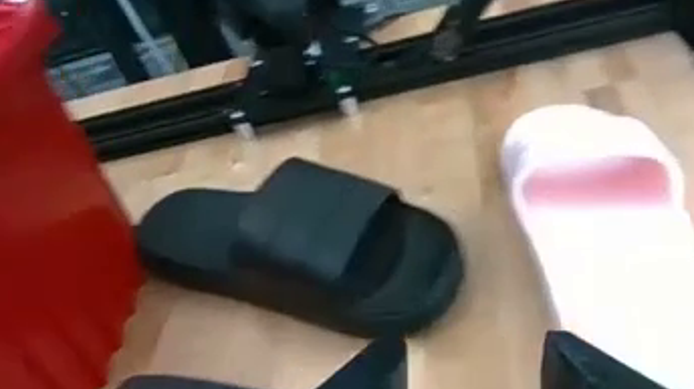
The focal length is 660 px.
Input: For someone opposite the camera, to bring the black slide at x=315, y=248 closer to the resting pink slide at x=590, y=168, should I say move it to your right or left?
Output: left
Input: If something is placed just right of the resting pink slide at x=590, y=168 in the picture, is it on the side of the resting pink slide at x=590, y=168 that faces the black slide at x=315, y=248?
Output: no
